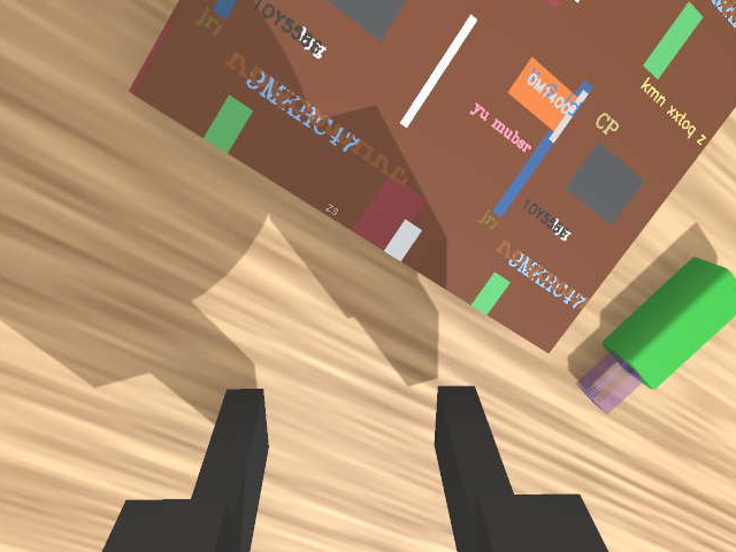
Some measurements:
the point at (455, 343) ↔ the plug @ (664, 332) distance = 0.061 meters
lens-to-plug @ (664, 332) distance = 0.166 meters
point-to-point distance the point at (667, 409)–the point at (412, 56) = 0.153 meters
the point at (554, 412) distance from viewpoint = 0.184 meters
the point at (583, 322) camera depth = 0.176 meters
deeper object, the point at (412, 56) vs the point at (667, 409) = the point at (667, 409)
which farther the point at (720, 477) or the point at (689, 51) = the point at (720, 477)
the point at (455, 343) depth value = 0.166 meters
